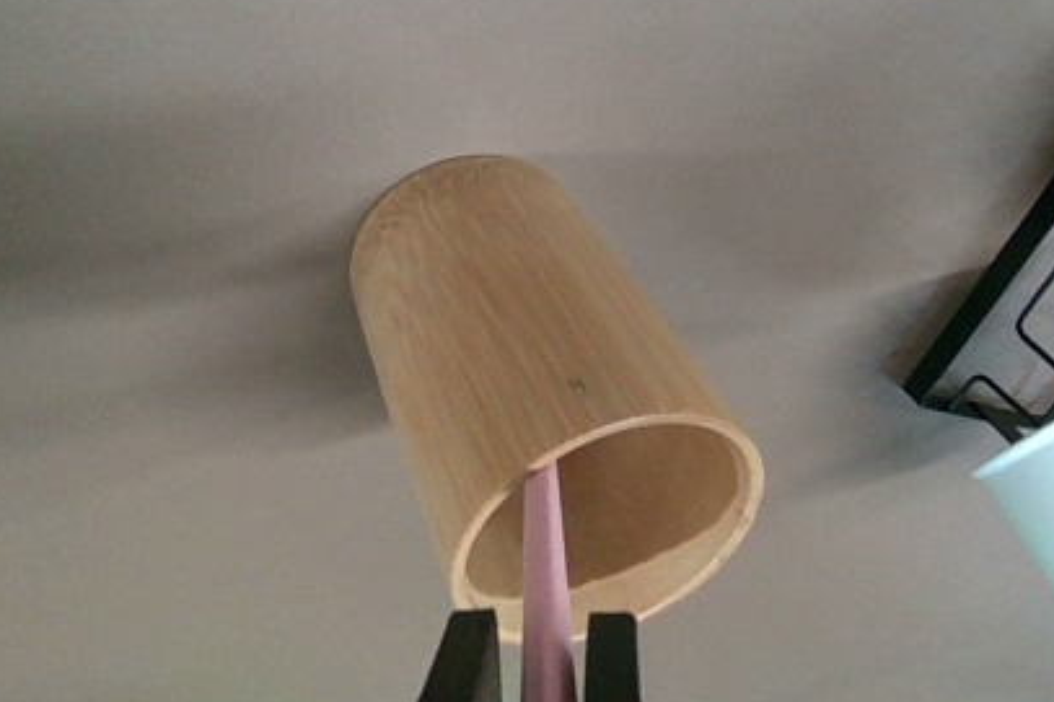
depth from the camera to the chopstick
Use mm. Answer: 168
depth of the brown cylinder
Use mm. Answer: 229
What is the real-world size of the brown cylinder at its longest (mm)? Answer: 142
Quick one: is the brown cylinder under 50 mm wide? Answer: no
